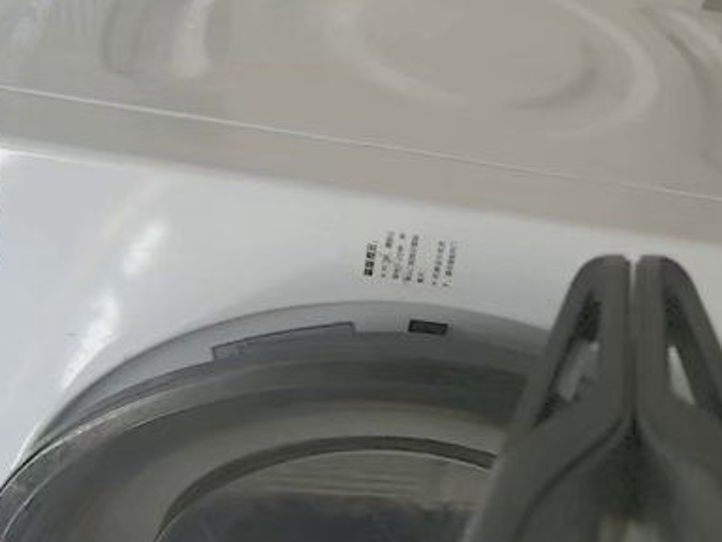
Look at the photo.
the spot at 538,207 observed depth: 0.472 m.
the spot at 106,34 observed depth: 0.558 m.
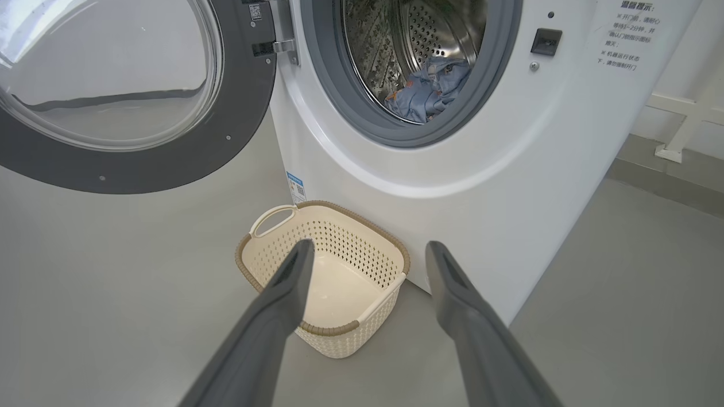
the spot at 58,78 observed depth: 0.321 m.
the spot at 171,263 observed depth: 0.657 m.
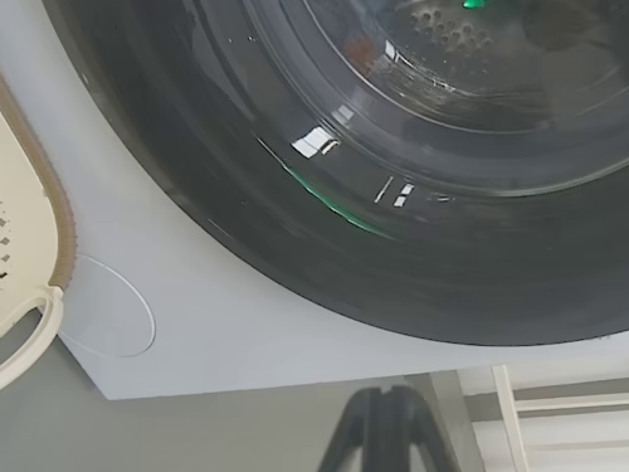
the spot at 517,59 observed depth: 0.377 m.
the spot at 269,441 observed depth: 0.881 m.
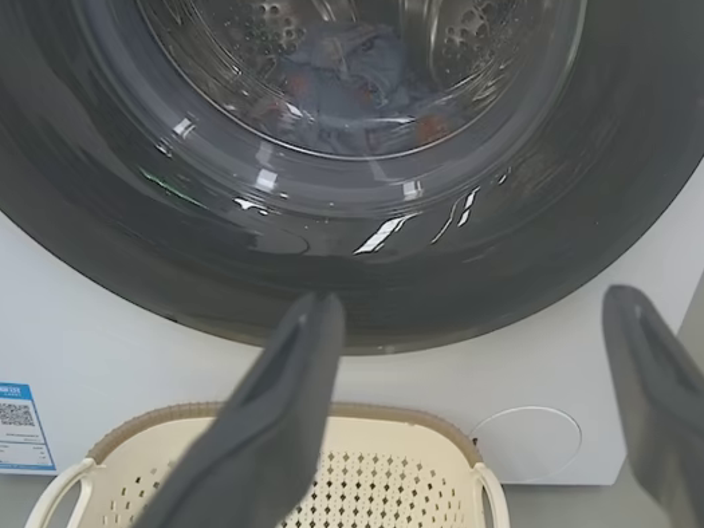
the spot at 59,310 observed depth: 0.526 m.
the spot at 677,122 observed depth: 0.355 m.
